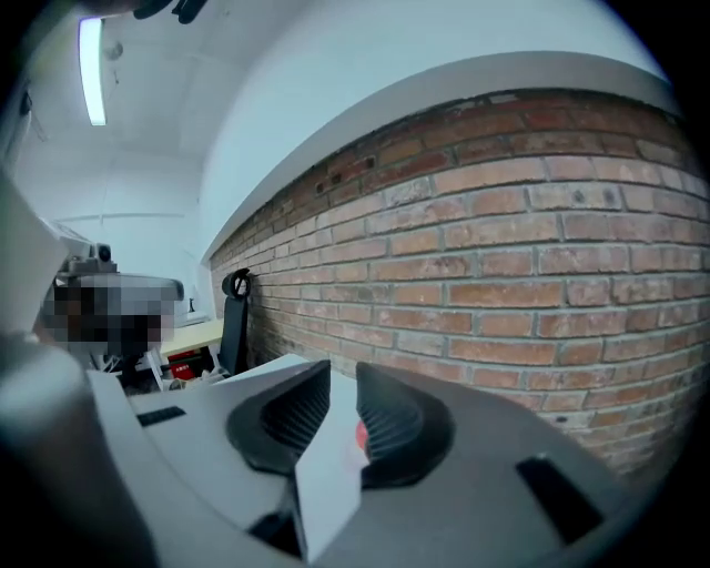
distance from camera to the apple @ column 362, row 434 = 9.3 in
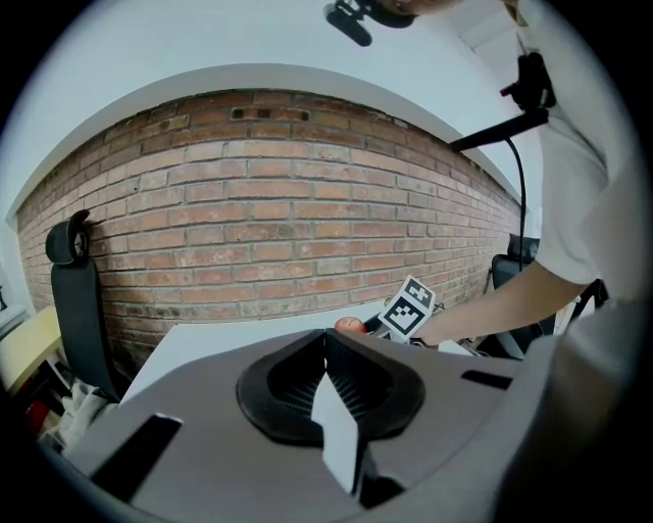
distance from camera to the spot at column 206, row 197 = 13.3 in
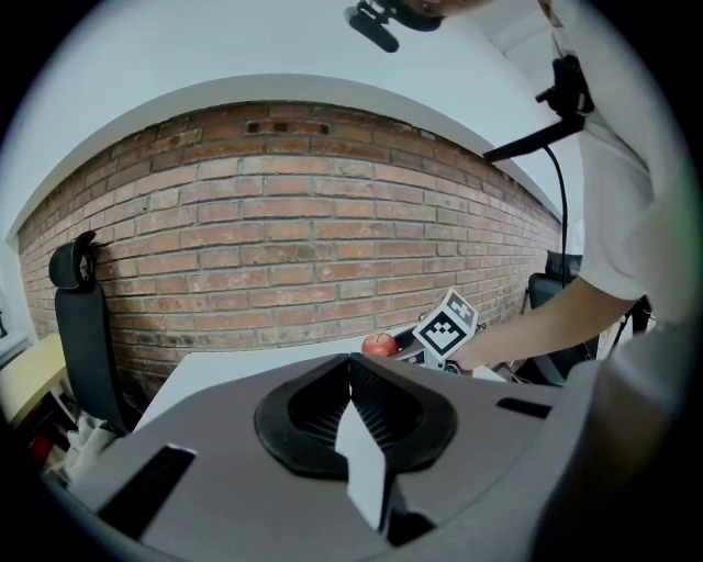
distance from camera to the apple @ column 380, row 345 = 12.1 in
